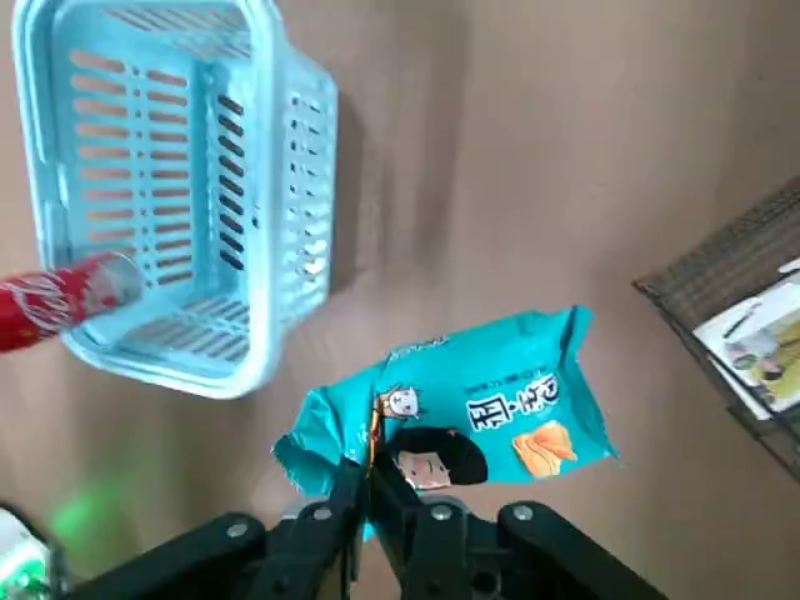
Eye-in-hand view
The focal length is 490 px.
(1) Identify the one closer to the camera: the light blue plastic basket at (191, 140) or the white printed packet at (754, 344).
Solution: The white printed packet, by the look of it.
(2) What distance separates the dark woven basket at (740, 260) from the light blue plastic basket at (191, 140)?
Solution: Straight line: 58.2 centimetres.
